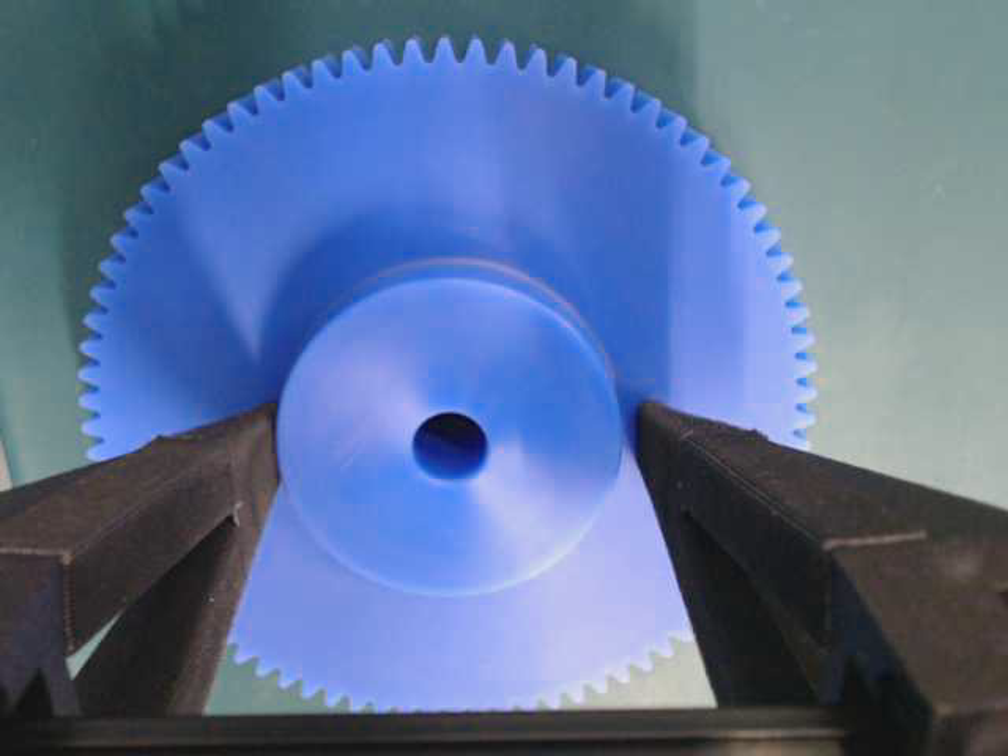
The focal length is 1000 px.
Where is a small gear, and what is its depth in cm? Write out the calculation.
Position in the image: (449, 427)
Edge pixels: (254, 91), (658, 650)
Span in the image = √((658 - 254)² + (650 - 91)²) = 690 px
True span ≈ 12.0 cm
Distance = focal length · true span / span in the image = 1000 · 12.0 / 690 = 17.4 cm
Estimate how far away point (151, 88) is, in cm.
16.7
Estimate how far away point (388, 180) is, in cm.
15.5
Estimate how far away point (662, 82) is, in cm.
16.8
